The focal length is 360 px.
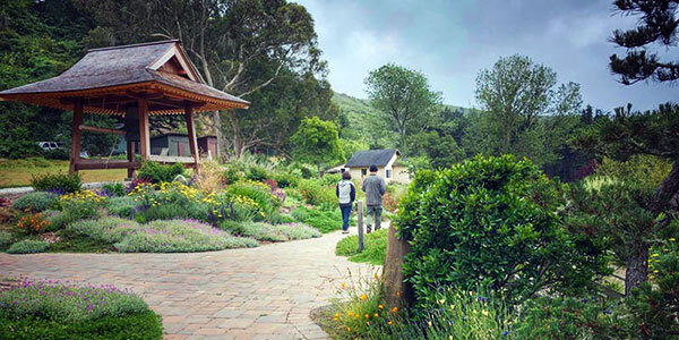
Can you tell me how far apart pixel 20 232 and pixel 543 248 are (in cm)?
1129

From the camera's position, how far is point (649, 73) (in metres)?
2.97

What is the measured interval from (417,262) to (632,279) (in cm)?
169

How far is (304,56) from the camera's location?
107ft

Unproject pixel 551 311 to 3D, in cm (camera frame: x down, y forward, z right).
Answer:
(82, 212, 124)

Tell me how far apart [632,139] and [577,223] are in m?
0.85

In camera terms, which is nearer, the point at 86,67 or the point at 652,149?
the point at 652,149

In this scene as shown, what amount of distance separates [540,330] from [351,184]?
8.60 metres

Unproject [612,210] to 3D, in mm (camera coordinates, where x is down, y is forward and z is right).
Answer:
(273, 2455, 1856)

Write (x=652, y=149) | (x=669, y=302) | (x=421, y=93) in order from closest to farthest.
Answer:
1. (x=669, y=302)
2. (x=652, y=149)
3. (x=421, y=93)

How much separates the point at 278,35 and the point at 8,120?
18.7 m

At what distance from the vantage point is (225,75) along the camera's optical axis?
3034cm

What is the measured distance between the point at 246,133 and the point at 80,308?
1292 inches

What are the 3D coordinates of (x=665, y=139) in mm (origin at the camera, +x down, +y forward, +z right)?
(-212, 2559, 2311)

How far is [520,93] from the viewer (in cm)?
2816

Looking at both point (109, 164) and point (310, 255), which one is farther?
point (109, 164)

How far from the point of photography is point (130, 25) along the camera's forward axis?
2747 centimetres

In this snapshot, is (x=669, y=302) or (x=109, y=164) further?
(x=109, y=164)

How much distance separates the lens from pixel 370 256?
7.13 meters

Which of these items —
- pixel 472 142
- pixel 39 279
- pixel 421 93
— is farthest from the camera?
pixel 421 93

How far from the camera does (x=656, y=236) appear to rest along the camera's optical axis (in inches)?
91.8

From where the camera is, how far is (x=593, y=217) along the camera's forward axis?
2.41 meters

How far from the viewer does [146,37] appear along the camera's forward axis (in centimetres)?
2788
